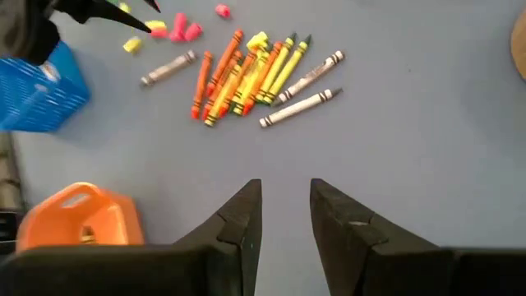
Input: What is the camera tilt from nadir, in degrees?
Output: 24 deg
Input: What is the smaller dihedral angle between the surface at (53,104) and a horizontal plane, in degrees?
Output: 82 deg
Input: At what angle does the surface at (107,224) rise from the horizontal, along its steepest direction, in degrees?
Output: 2 deg
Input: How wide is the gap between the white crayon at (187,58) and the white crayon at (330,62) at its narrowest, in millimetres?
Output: 128 mm
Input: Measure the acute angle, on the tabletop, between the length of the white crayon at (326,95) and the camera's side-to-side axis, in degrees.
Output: 19 deg
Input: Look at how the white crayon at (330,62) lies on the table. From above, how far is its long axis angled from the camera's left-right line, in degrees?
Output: 33 deg
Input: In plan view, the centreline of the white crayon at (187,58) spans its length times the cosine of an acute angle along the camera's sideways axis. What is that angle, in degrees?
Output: 20 deg
